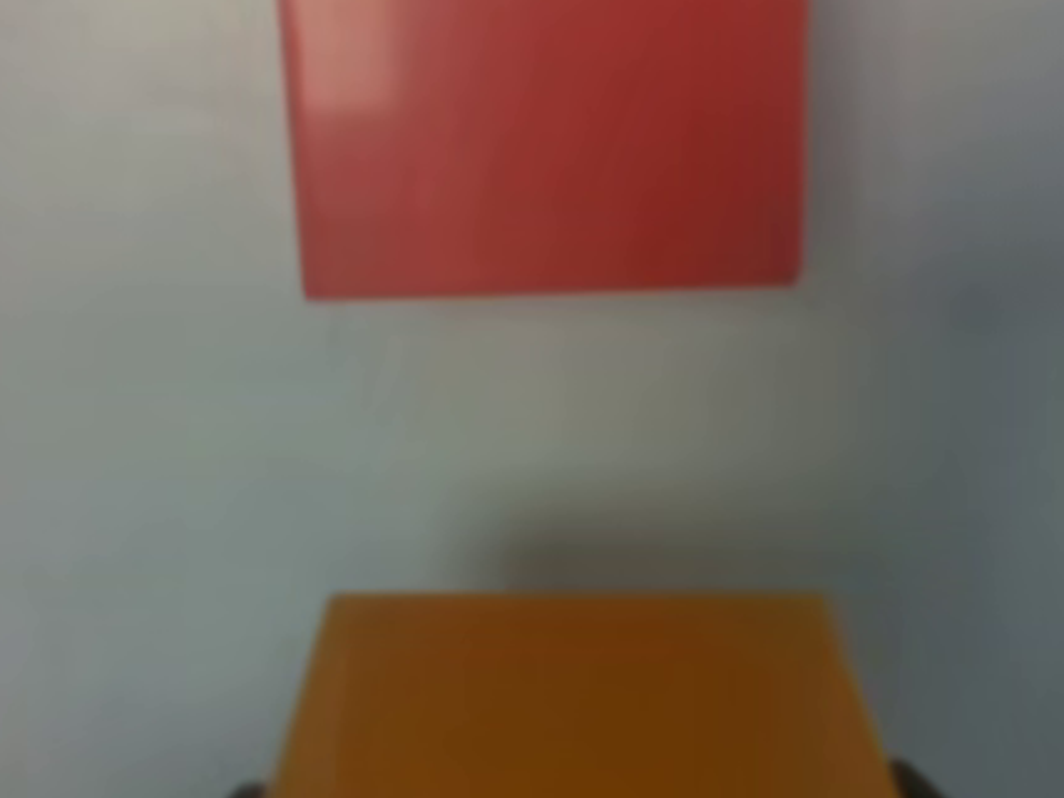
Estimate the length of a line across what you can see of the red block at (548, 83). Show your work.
Real size ~ 4.2 cm
Endpoints: (289, 83), (804, 83)
Size in pixels = 804 - 289 = 515 px
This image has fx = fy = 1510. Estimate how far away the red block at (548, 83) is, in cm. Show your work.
Distance from the camera = focal length * real size / size in pixels = 1510 * 4.2 / 515 = 12.3 cm
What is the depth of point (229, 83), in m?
0.163
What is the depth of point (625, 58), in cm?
12.3
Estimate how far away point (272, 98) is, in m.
0.163
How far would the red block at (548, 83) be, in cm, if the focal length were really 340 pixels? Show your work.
Distance from the camera = focal length * real size / size in pixels = 340 * 4.2 / 515 = 2.8 cm
